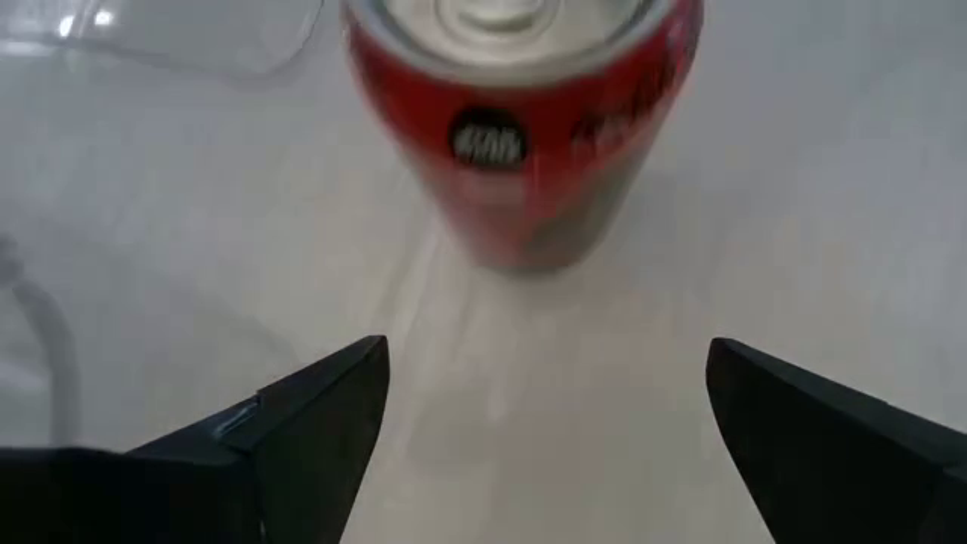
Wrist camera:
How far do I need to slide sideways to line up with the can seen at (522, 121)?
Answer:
Left 0.2 inches
